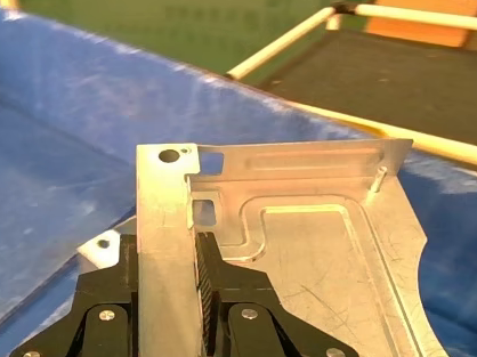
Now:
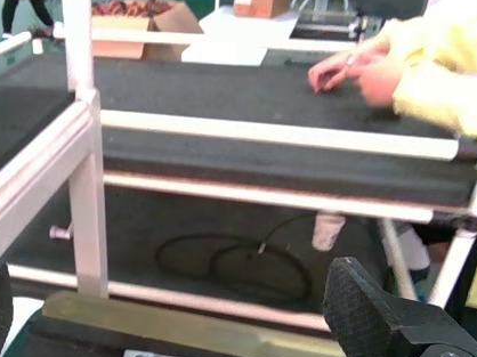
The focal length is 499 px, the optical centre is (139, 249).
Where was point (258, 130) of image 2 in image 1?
out of view
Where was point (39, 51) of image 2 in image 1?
[334, 27]
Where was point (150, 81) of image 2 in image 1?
[475, 81]
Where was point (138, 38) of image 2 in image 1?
[459, 23]
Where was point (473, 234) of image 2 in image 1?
out of view
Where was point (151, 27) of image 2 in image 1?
out of view
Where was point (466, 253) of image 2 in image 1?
out of view
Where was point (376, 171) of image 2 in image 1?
out of view
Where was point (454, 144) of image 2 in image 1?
out of view
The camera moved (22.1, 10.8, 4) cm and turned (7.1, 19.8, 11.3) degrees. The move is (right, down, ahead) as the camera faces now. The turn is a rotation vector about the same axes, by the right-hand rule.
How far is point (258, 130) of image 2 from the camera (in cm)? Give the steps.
Match in image 1: out of view, so can't triangulate
Estimated depth ~ 83.5 cm
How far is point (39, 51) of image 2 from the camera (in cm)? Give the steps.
Match in image 1: (334, 27)
Lens distortion: small
Without the rotation = (334, 27) rotated by (-7.1, -19.8, -11.3) degrees = (113, 93)
Disparity in x = 113 - 39 = 74 px
Pixels from centre = 113 - 139 = -26 px
Depth = (focal length * move right - pixels from centre * move ahead) / disparity = (499 * 22.1 - (-26) * 4) / 74 = (11027.9 - (-104)) / 74 = 11131.9 / 74 = 150.4 cm
